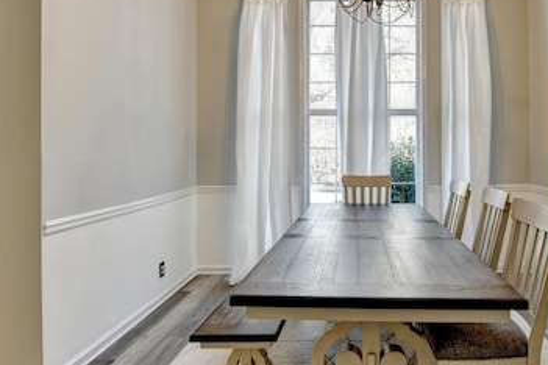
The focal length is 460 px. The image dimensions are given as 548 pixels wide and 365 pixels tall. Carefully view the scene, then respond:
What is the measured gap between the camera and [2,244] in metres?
2.45

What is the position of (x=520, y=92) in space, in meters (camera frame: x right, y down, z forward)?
(2.22, -0.80, 3.77)

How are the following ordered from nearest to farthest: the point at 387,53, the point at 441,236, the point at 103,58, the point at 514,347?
the point at 514,347
the point at 441,236
the point at 103,58
the point at 387,53

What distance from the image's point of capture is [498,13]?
12.3ft

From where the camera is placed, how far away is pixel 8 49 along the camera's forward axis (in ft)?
7.77

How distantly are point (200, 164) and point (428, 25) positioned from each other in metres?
2.43

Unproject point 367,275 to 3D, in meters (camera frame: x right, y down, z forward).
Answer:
(0.36, 0.34, 1.73)

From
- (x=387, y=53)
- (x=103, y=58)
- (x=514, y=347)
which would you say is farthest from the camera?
(x=387, y=53)

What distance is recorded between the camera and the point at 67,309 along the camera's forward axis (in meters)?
2.62

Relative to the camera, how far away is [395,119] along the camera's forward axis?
4.13m

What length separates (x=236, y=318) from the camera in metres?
2.18

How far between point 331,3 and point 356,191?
1.77 meters

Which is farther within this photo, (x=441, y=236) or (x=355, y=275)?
(x=441, y=236)

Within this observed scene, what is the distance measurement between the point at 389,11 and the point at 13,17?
9.46 ft

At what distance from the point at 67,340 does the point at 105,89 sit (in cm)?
134

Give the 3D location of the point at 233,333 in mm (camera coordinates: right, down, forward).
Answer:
(-143, 610, 2039)

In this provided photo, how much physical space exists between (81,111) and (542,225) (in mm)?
2332

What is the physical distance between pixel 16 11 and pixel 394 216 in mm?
2276

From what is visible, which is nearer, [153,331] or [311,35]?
[153,331]

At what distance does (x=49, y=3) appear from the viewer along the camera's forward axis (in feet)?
7.76

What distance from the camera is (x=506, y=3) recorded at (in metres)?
3.73

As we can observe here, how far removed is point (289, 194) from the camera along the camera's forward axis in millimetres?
4155
